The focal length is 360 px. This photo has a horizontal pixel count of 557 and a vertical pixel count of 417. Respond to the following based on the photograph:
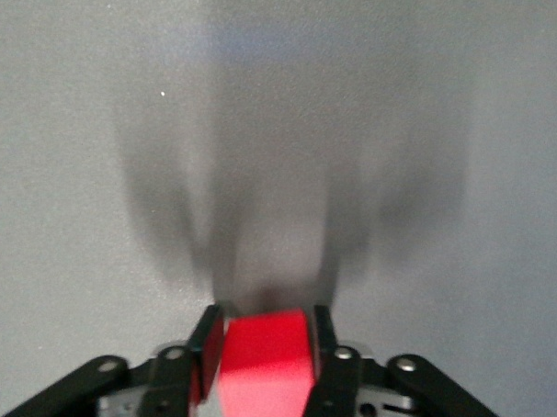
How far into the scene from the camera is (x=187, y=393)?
9.2cm

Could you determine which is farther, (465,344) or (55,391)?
(465,344)

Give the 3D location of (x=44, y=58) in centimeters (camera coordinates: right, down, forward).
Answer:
(-8.5, -5.5, 12.9)

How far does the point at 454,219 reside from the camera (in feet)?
0.51

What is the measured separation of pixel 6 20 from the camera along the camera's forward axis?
0.12m

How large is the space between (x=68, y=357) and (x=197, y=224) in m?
0.09

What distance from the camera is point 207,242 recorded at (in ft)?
0.50

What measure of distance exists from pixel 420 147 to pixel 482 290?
77 millimetres

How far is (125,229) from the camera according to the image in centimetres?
14.8

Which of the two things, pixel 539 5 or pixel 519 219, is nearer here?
pixel 539 5

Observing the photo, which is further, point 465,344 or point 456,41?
point 465,344

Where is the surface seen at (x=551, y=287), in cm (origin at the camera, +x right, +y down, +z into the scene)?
(13.2, 3.8, 16.9)

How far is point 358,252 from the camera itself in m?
0.16

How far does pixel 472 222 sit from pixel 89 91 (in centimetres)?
16.7

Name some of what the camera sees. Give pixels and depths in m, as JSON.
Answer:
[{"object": "red cube", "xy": [265, 360], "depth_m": 0.128}]

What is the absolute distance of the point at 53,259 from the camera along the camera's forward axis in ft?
0.49

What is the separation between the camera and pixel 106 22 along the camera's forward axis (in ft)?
0.42

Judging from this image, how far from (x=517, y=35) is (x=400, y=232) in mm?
91
